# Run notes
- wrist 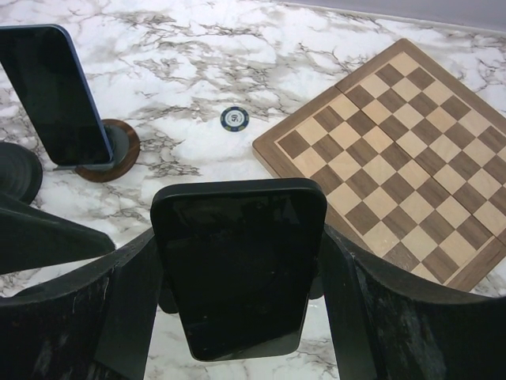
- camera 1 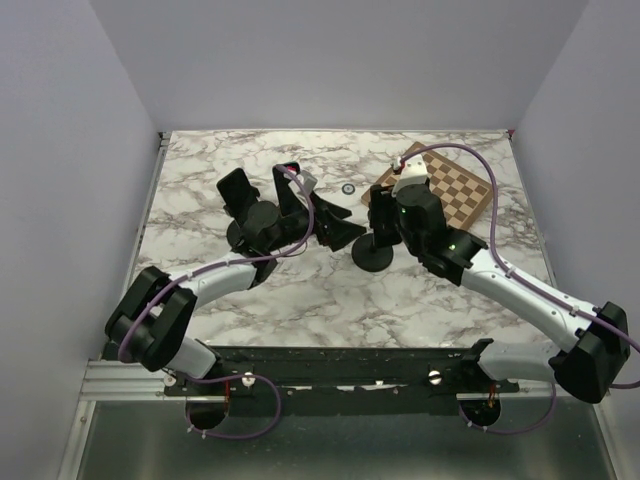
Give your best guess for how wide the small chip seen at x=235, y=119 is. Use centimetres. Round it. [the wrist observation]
4 centimetres
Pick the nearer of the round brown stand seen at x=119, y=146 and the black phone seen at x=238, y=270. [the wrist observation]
the black phone
